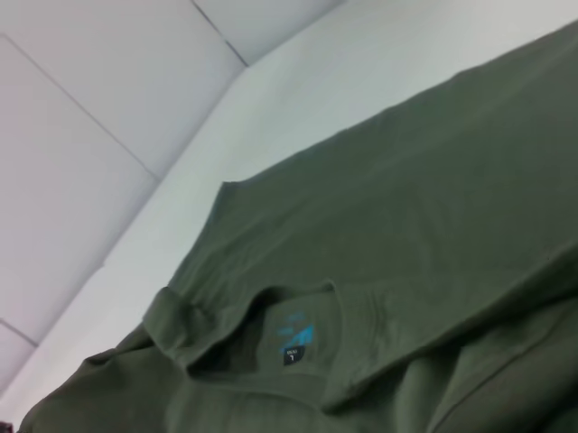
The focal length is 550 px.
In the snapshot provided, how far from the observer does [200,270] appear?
0.590 meters

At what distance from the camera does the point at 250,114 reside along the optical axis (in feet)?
3.159

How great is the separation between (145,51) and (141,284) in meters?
0.581

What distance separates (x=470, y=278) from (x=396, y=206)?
4.75 inches

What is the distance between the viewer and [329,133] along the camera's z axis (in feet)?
2.121

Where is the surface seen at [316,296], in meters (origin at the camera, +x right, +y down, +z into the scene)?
(0.017, 0.058, 0.414)

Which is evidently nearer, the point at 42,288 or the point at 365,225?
the point at 365,225

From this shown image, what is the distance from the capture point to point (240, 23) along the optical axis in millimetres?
1195

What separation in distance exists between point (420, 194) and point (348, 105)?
0.276 meters

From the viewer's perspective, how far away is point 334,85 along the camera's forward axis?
758 mm

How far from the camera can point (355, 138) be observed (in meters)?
0.574

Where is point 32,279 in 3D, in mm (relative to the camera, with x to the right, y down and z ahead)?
(-426, 98, 898)

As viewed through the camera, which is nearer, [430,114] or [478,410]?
[478,410]

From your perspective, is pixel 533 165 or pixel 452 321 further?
pixel 533 165

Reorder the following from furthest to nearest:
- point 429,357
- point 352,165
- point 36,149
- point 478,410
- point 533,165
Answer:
point 36,149
point 352,165
point 533,165
point 429,357
point 478,410

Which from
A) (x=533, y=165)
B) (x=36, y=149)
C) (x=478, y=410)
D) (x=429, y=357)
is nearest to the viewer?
(x=478, y=410)

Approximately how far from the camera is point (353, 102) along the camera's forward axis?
2.176 feet

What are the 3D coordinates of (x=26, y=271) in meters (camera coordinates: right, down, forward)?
(-0.433, 0.086, 0.895)

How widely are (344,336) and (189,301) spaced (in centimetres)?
23.3

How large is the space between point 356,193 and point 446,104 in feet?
0.380

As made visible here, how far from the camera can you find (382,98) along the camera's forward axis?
0.611m

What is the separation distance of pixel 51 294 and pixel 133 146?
0.319 metres

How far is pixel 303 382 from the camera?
35.6 centimetres
